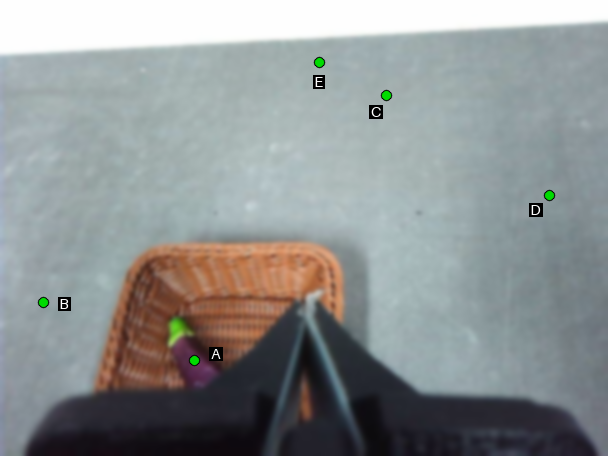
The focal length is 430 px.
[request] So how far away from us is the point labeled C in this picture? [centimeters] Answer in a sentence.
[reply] It's roughly 53.6 cm from the lens.
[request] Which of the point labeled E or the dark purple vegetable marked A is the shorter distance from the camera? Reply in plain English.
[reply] The dark purple vegetable marked A, by the look of it.
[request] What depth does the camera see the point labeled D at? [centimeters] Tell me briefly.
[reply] About 44.6 cm.
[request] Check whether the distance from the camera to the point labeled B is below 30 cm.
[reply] nope
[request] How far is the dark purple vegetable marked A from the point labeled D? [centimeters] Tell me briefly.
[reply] Somewhere around 38.3 cm.
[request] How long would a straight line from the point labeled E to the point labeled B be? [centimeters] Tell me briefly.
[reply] Best guess: 43.7 cm.
